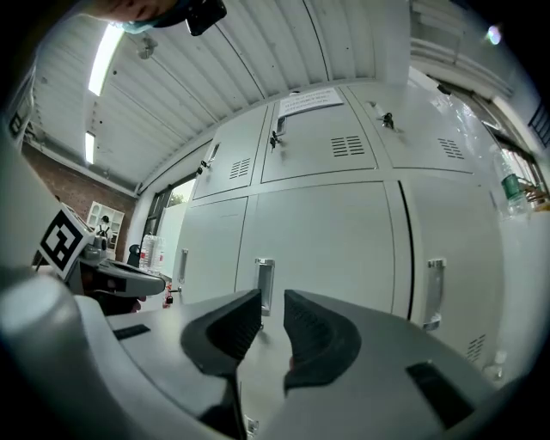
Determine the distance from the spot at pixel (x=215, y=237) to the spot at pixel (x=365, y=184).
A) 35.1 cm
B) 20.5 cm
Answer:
A) 35.1 cm
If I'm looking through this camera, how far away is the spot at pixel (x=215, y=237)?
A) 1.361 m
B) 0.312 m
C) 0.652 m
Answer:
B) 0.312 m
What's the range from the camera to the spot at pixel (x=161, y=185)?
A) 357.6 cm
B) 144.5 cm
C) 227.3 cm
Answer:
C) 227.3 cm
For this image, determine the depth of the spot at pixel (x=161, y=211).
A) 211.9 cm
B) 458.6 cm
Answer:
A) 211.9 cm
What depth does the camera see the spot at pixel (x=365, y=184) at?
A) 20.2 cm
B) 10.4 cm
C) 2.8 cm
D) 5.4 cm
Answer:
A) 20.2 cm
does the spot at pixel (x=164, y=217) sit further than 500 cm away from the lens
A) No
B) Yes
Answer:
A) No
